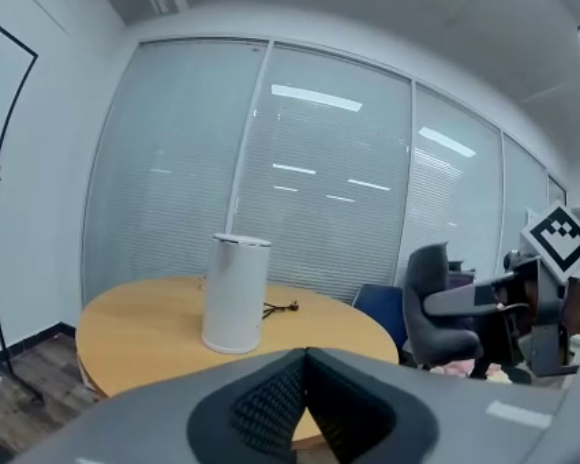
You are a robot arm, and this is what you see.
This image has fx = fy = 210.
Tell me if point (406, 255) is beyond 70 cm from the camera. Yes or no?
yes
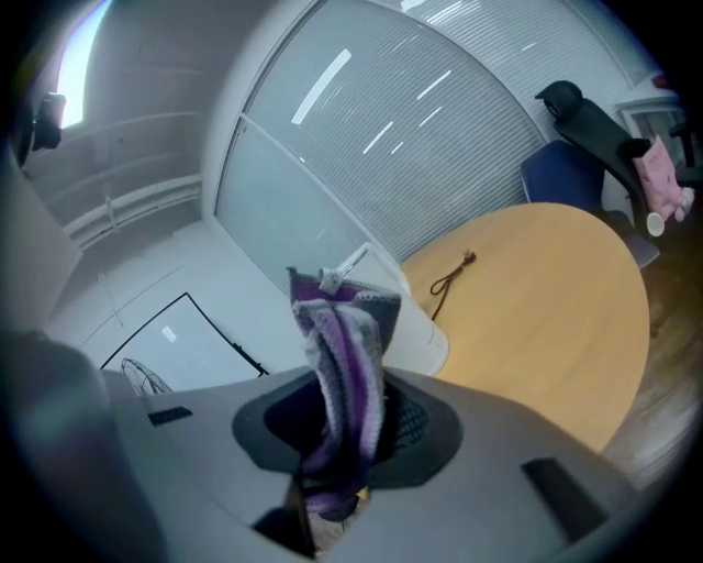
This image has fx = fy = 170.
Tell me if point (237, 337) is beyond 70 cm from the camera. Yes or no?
yes
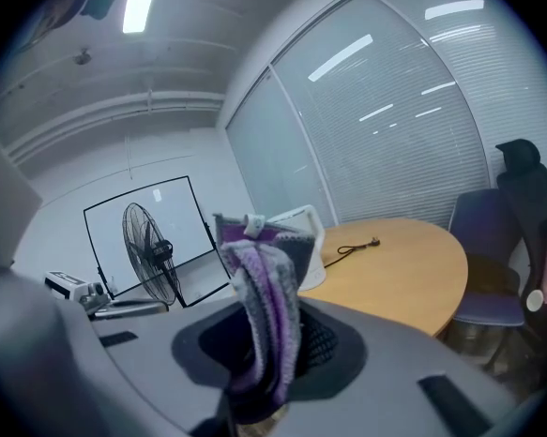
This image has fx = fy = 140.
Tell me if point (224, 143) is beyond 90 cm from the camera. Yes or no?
yes
